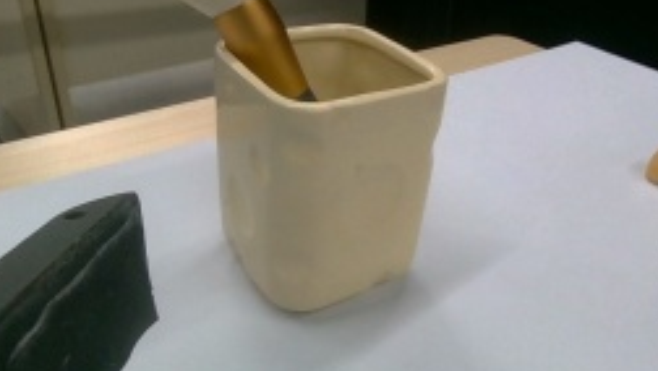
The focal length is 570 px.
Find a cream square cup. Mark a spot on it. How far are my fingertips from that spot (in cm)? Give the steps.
Where the fingertips would meet: at (399, 215), depth ~ 11.4 cm
Cream square cup: at (325, 160), depth ~ 21.3 cm
Ahead = object depth - fingertip depth = 21.3 - 11.4 = 9.9 cm
Right of the fingertips ~ -1.9 cm
Down from the fingertips ~ -1.4 cm
Total distance = sqrt(ahead**2 + right**2 + down**2) = sqrt(9.9**2 + (-1.9)**2 + (-1.4)**2) = 10.2 cm
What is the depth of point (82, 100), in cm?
146.0
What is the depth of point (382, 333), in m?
0.258
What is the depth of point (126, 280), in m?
0.080
